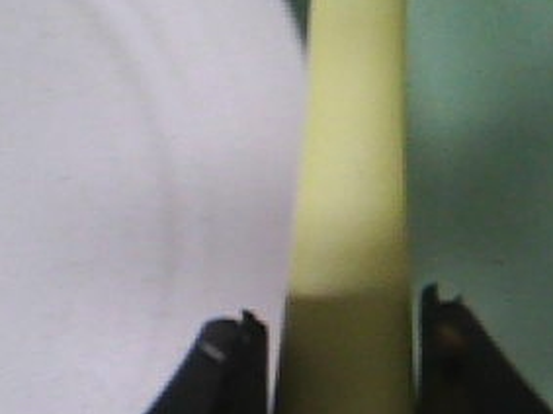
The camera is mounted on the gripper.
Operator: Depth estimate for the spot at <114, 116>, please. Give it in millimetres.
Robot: roughly 205mm
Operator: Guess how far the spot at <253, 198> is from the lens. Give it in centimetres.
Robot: roughly 19.6cm
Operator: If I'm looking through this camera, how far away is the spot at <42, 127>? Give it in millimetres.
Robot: roughly 207mm
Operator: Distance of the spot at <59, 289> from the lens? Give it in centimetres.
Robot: roughly 20.8cm
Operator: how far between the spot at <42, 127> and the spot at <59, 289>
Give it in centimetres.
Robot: roughly 3.4cm
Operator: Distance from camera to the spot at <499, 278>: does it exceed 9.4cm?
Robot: yes
